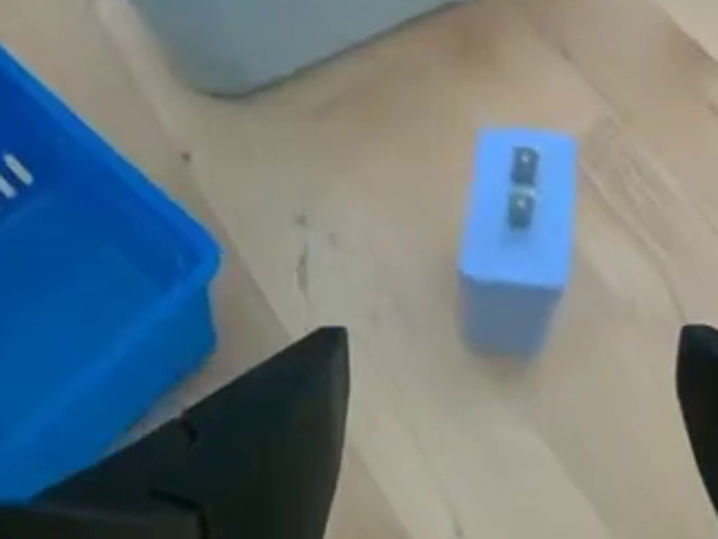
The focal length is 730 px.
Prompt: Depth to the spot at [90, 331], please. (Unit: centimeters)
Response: Close to 24 centimeters.

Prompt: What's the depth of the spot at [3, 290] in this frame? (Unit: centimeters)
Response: 25 centimeters or so.

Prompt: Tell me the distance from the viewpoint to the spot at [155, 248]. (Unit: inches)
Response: It's roughly 9 inches from the lens.

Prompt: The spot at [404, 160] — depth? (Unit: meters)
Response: 0.25 meters or so.

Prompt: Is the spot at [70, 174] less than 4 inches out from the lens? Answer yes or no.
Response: no

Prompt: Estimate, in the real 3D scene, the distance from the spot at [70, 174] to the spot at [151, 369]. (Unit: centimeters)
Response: It comes to 8 centimeters.

